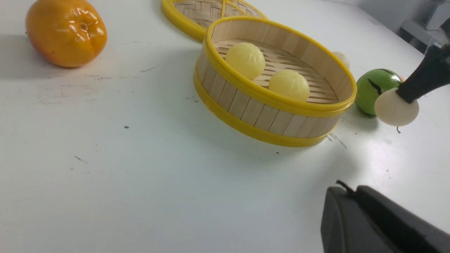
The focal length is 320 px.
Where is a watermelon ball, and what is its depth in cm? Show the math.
Position in the image: (380, 80)
Edges: (359, 107), (389, 70)
Size in the image = sqrt((389 - 359)**2 + (107 - 70)**2) = 48 px
True size ~ 7.1 cm
Depth = focal length * true size / size in the image = 320 * 7.1 / 48 = 47.3 cm
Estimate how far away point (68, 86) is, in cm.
35.0
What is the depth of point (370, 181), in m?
0.401
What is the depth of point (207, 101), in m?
0.404
